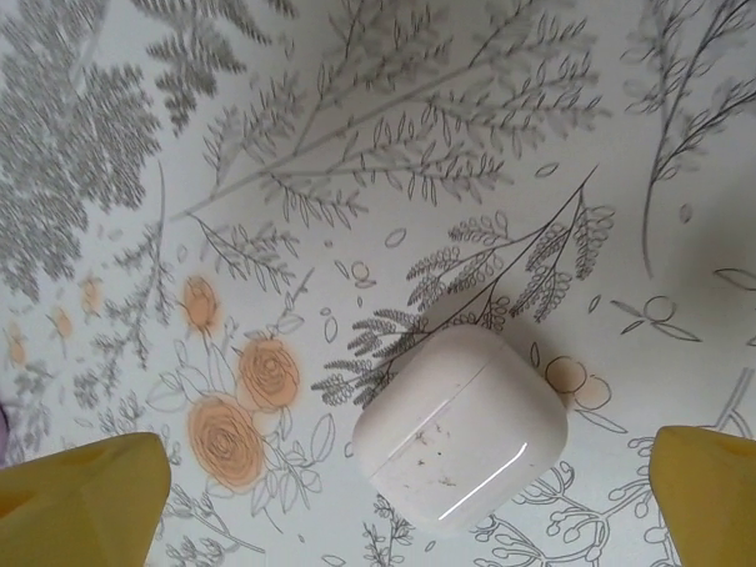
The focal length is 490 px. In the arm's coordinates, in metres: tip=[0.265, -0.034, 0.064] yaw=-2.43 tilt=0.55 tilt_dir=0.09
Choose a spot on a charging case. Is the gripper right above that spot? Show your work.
Charging case: pixel (456, 436)
Where the gripper would land: (465, 394)
Gap right in the image ≈ -0.003 m
Gap up in the image ≈ -0.012 m
Image right, in the arm's axes = (cos(yaw), sin(yaw)) = (cos(-2.43), sin(-2.43)) = (-0.757, -0.653)
Image up, in the arm's axes = (-sin(yaw), cos(yaw)) = (0.653, -0.757)
Move = gap right × image right + gap up × image up = -0.003 × (-0.757, -0.653) + (-0.012) × (0.653, -0.757) = (-0.006, 0.011) m
New position = tip + move = (0.265, -0.034) + (-0.006, 0.011) = (0.259, -0.023) m
Length of the move = √((-0.006)² + 0.011²) = 0.013 m
Lined up (within 0.02 m)? 0.013 < 0.02, so yes
